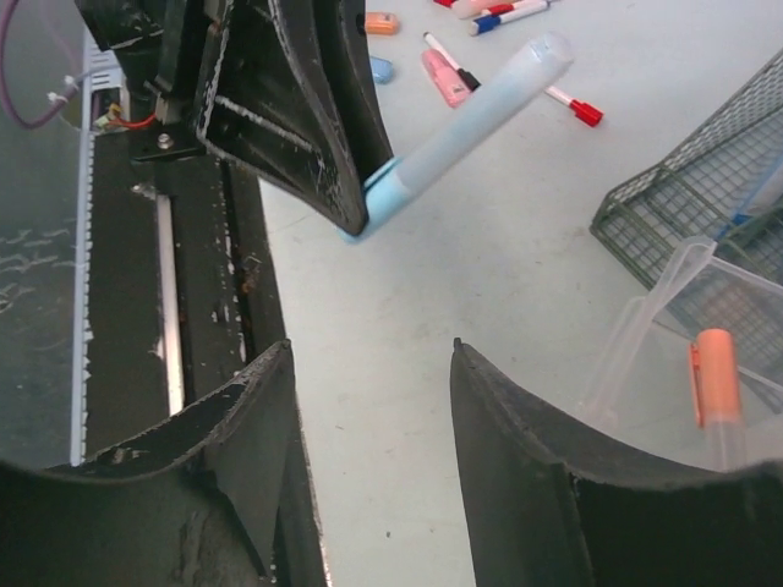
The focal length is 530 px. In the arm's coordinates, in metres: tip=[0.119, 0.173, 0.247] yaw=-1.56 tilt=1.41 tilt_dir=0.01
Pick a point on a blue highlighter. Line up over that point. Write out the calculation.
Blue highlighter: pixel (540, 61)
Where the gripper would land: (375, 494)
Error right in the picture ≈ 0.054 m
Error up in the picture ≈ 0.086 m
Picture right, in the arm's axes = (cos(yaw), sin(yaw)) = (cos(-1.56), sin(-1.56)) = (0.011, -1.000)
Picture up, in the arm's axes = (-sin(yaw), cos(yaw)) = (1.000, 0.011)
Move = error right × picture right + error up × picture up = 0.054 × (0.011, -1.000) + 0.086 × (1.000, 0.011) = (0.087, -0.053) m
New position = tip + move = (0.119, 0.173) + (0.087, -0.053) = (0.206, 0.120) m
Distance to move = √(0.087² + (-0.053)²) = 0.102 m
Lined up before moving (within 0.02 m)? 0.102 ≥ 0.02, so no
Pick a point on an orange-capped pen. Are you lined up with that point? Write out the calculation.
Orange-capped pen: pixel (713, 351)
Where the gripper would land: (375, 494)
Error right in the picture ≈ 0.156 m
Error up in the picture ≈ 0.035 m
Picture right, in the arm's axes = (cos(yaw), sin(yaw)) = (cos(-1.56), sin(-1.56)) = (0.011, -1.000)
Picture up, in the arm's axes = (-sin(yaw), cos(yaw)) = (1.000, 0.011)
Move = error right × picture right + error up × picture up = 0.156 × (0.011, -1.000) + 0.035 × (1.000, 0.011) = (0.037, -0.156) m
New position = tip + move = (0.119, 0.173) + (0.037, -0.156) = (0.156, 0.017) m
Distance to move = √(0.037² + (-0.156)²) = 0.160 m
Lined up (within 0.02 m)? 0.160 ≥ 0.02, so no
